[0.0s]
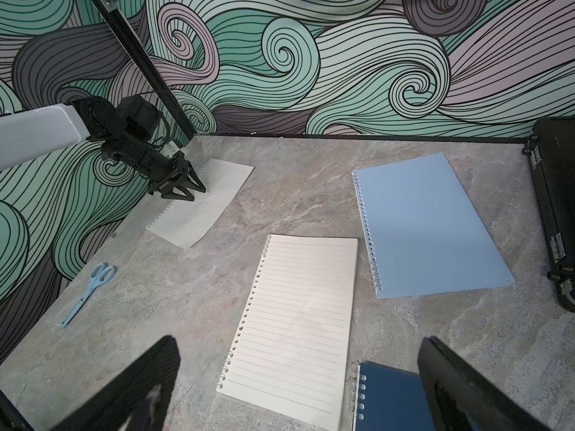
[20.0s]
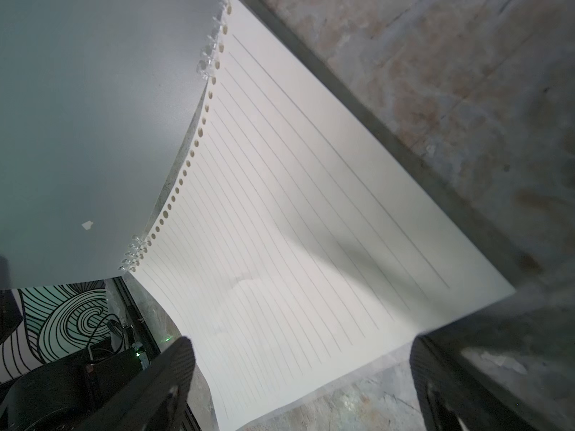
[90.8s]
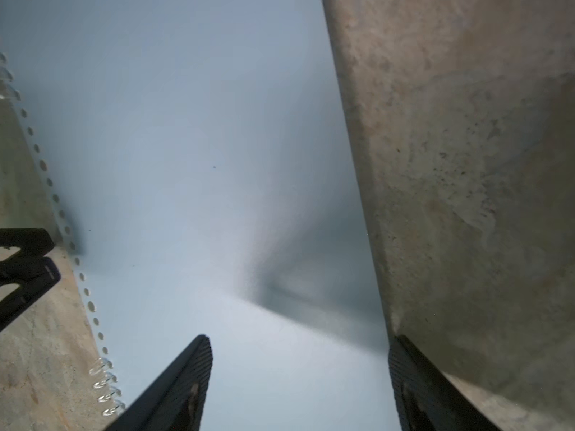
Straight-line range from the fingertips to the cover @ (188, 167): 9cm.
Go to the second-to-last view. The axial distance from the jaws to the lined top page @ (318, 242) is 4cm.
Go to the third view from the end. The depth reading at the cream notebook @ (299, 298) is 40cm.
